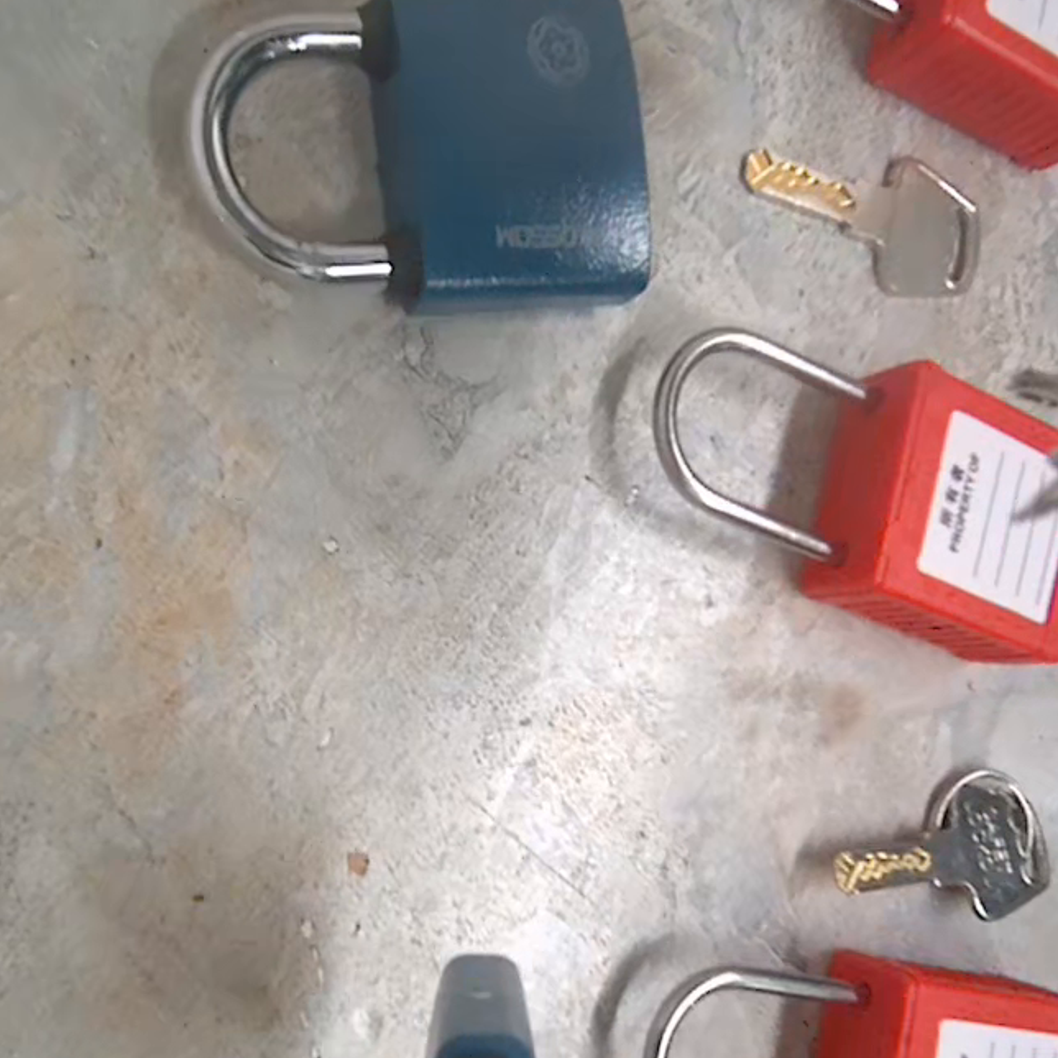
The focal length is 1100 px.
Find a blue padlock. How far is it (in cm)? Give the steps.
Location: (511, 148)
Opposite edges: (193, 153), (641, 134)
Apparent size = sqrt((641 - 193)**2 + (153 - 134)**2) = 448 px
Physical size ~ 6.8 cm
Depth = focal length * physical size / apparent size = 1100 * 6.8 / 448 = 16.7 cm
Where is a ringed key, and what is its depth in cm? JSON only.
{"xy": [983, 853], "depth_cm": 21.1}
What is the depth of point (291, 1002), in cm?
17.1
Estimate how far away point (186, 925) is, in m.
0.165
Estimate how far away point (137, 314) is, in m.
0.162
